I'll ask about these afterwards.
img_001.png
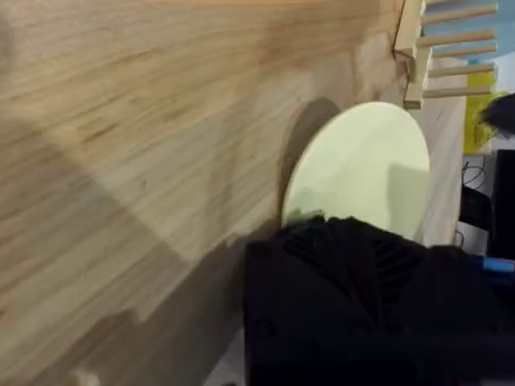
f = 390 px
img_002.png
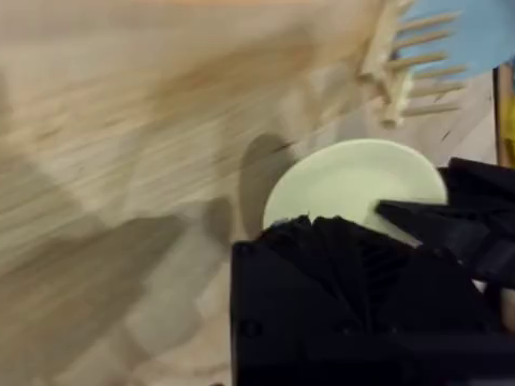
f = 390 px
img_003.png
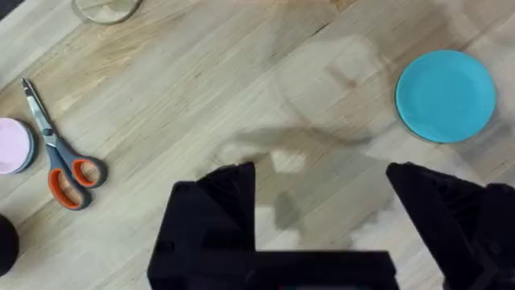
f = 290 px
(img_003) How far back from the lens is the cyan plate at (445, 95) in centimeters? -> About 36.3 centimeters
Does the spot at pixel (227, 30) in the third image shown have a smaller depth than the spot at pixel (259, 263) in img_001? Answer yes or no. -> No
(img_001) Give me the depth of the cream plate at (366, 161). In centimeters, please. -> About 21.0 centimeters
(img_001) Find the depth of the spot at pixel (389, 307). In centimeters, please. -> About 13.9 centimeters
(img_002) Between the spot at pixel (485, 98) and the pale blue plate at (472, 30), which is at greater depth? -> The spot at pixel (485, 98)
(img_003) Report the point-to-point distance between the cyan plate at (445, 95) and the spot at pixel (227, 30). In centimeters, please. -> About 29.4 centimeters
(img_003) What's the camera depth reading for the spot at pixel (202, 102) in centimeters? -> About 40.2 centimeters
